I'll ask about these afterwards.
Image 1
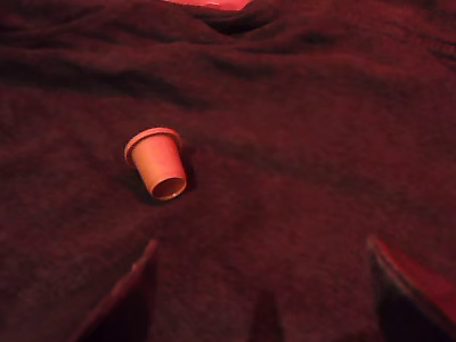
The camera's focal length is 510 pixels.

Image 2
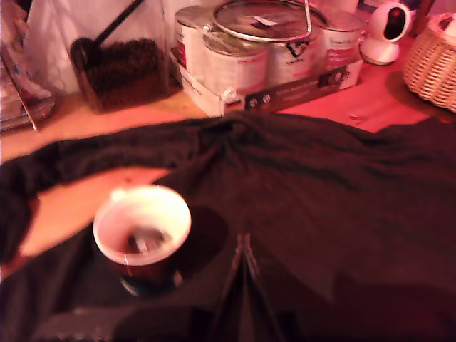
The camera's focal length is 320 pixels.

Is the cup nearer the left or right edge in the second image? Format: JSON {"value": "left"}
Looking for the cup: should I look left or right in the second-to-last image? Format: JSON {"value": "left"}
